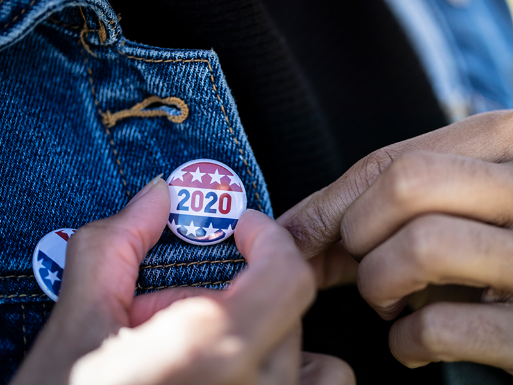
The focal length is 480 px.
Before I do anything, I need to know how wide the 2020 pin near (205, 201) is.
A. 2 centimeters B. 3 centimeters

B

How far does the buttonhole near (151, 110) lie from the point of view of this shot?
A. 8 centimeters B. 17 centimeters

B

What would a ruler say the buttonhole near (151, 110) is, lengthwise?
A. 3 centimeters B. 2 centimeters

A

